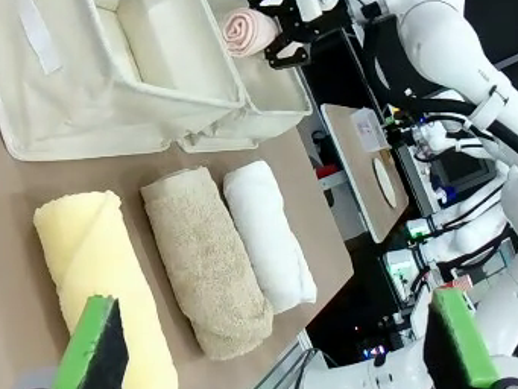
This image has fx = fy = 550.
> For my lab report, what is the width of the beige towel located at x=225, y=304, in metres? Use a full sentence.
A grasp on the beige towel located at x=225, y=304 requires a jaw opening of about 0.09 metres.
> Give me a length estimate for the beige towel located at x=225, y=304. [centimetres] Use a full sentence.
The overall length of the beige towel located at x=225, y=304 works out to 21 centimetres.
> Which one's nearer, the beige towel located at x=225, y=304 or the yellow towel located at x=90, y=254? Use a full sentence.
Between the beige towel located at x=225, y=304 and the yellow towel located at x=90, y=254, the one that comes first in depth is the yellow towel.
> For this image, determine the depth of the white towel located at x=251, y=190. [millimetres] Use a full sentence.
Along the camera's viewing axis, the white towel located at x=251, y=190 is 778 millimetres out.
